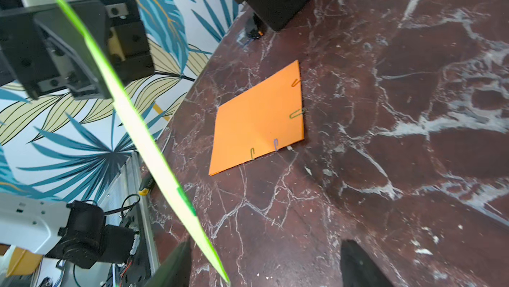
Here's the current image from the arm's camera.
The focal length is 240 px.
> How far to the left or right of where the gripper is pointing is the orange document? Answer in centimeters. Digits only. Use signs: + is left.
1.1
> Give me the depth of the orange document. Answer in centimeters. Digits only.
42.7
